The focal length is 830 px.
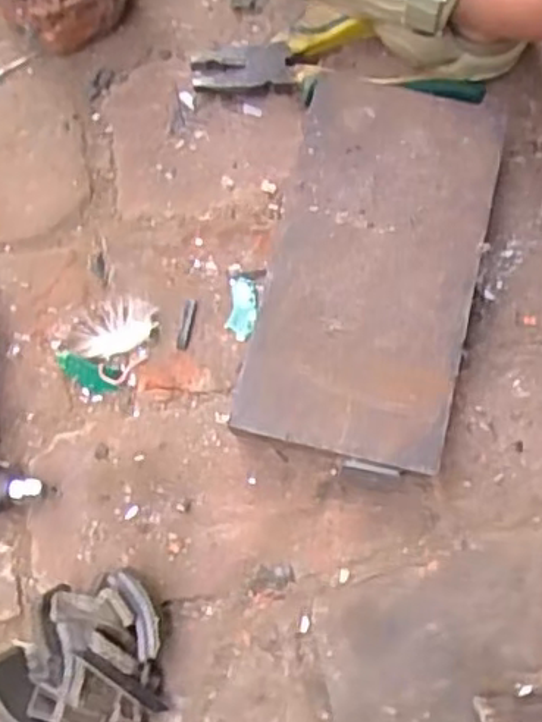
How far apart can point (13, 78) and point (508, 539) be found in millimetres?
426

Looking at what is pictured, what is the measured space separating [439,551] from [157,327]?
0.217 m

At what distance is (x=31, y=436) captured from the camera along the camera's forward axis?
1.687ft

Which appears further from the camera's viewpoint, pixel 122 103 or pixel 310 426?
pixel 122 103

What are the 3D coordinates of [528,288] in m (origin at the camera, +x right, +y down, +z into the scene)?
(0.165, -0.047, 0.522)

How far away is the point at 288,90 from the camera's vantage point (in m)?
0.528

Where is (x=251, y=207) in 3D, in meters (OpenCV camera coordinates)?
(-0.012, -0.099, 0.533)

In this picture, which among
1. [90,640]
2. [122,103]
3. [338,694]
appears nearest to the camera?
[90,640]

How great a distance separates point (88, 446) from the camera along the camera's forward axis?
50.8 centimetres

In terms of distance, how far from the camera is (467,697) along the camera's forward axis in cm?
48.1

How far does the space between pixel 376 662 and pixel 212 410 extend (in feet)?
0.580

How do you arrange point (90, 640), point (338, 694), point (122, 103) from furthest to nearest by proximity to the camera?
point (122, 103)
point (338, 694)
point (90, 640)

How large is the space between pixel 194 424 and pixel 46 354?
0.100m

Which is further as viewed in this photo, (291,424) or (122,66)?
(122,66)

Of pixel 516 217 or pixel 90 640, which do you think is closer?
pixel 90 640

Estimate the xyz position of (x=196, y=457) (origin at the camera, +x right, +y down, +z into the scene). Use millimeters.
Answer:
(-44, 57, 508)

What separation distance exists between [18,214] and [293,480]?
23.8cm

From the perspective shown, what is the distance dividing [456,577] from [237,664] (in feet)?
0.450

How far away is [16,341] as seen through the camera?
1.702 ft

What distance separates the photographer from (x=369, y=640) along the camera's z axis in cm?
48.9

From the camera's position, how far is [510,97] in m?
0.529

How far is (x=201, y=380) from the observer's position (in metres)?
0.516

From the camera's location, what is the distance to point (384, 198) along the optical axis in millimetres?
472
